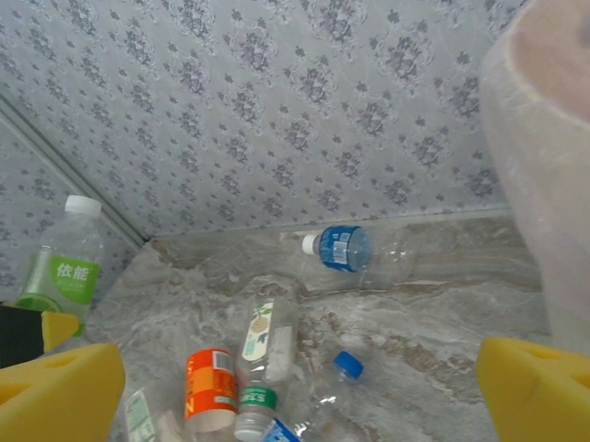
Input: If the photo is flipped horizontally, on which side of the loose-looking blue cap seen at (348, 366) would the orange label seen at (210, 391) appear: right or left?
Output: Right
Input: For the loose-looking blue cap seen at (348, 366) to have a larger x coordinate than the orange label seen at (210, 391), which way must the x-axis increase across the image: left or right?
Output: Right
